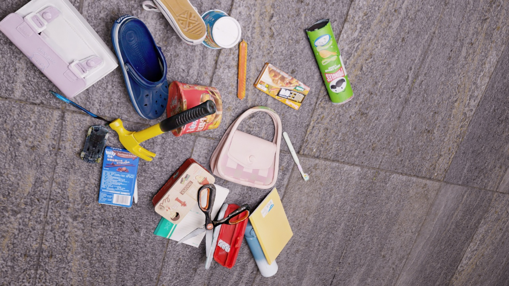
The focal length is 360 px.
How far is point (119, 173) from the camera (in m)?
0.942
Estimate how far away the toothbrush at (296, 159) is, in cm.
113.8
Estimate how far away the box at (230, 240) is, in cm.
109.8
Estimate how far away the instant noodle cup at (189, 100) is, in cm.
92.2
